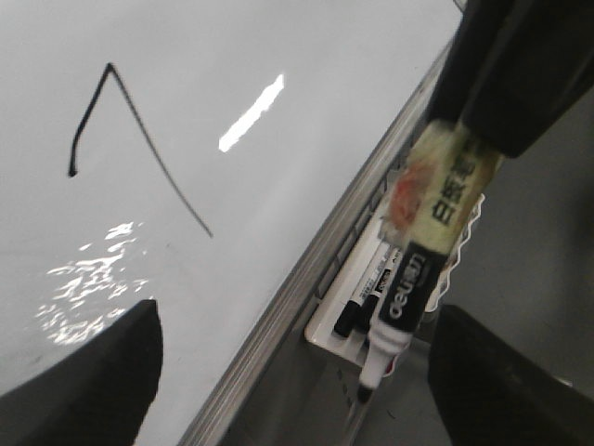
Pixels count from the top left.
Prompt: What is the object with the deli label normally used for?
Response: writing on a whiteboard

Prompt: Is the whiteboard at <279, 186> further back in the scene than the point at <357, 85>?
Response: No.

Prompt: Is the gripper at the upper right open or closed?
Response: closed on an object

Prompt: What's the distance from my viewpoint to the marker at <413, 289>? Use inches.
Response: About 6.0 inches.

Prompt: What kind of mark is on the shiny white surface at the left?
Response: a thin, bent black line

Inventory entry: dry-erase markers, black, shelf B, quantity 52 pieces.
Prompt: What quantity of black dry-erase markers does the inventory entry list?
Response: The entry lists 52 pieces.

